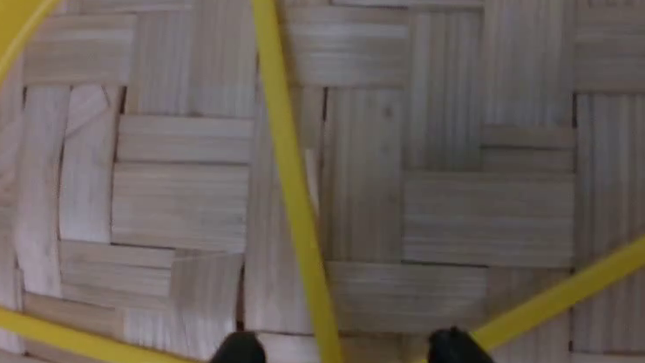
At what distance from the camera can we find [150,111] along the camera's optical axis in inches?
6.13

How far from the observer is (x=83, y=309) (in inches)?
6.29

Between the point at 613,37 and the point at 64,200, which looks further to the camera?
the point at 64,200

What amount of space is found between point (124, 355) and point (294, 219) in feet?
0.149

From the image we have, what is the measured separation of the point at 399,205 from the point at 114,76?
0.206 feet

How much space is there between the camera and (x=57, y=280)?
0.160 m

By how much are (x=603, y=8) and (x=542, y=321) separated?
5.4 cm

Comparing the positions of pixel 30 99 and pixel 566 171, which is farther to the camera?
pixel 30 99

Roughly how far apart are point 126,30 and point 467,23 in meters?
0.067

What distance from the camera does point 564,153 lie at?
0.135m

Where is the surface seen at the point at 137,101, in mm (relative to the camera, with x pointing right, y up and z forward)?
(-37, 16, 156)

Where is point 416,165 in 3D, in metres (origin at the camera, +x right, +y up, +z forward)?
(0.017, 0.003, 0.141)

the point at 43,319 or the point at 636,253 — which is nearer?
the point at 636,253

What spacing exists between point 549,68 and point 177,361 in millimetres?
88

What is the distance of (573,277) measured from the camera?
135 mm

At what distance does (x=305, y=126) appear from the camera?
146 mm

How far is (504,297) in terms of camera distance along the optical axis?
0.138 meters

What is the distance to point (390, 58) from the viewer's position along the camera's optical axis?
143 millimetres

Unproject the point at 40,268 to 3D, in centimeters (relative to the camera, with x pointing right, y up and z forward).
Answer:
(-5.8, -1.8, 16.1)

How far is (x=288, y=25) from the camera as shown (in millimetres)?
146

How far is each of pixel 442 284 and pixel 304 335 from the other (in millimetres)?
28
